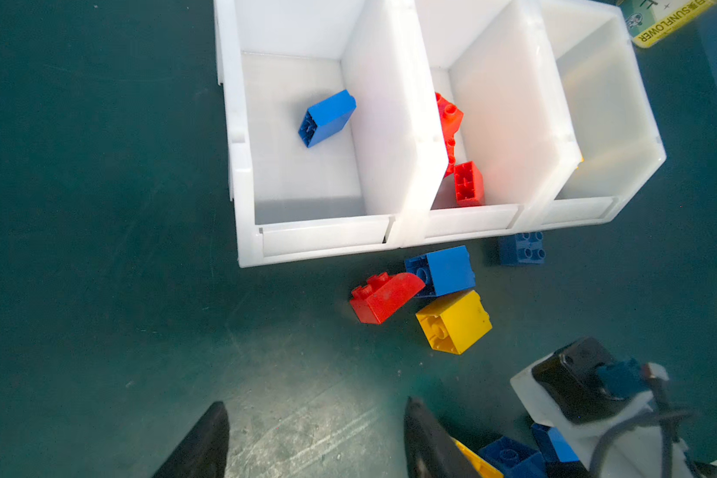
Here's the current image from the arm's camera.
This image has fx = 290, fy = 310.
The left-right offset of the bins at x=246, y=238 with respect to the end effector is 3.9 cm left.
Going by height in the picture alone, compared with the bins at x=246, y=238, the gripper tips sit lower.
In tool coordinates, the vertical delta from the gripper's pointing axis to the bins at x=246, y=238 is 0.9 cm up.
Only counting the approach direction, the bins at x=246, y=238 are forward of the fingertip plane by 9.0 cm.
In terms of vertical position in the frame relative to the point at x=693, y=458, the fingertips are further up.
